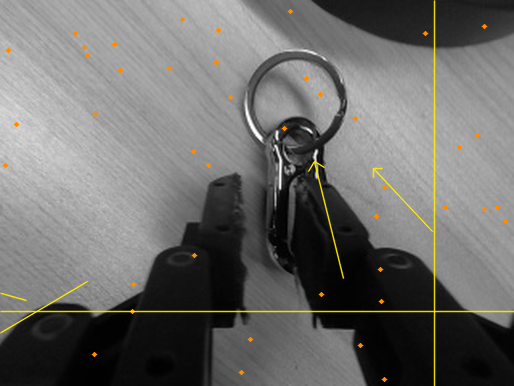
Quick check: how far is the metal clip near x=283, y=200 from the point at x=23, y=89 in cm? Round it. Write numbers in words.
eight centimetres
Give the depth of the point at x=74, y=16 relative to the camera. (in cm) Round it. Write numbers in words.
ten centimetres
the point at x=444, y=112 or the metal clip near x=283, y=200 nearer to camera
the metal clip near x=283, y=200
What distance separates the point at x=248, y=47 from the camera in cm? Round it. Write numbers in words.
eleven centimetres
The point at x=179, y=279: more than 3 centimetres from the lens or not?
yes
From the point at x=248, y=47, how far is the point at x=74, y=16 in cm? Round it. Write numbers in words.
five centimetres
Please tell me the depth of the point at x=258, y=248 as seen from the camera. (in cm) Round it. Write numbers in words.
eleven centimetres
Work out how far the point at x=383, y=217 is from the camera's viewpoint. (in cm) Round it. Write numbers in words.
twelve centimetres
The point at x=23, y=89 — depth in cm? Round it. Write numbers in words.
ten centimetres
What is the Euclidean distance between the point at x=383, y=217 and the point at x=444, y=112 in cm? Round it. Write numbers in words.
four centimetres
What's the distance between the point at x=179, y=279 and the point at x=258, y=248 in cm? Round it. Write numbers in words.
four centimetres
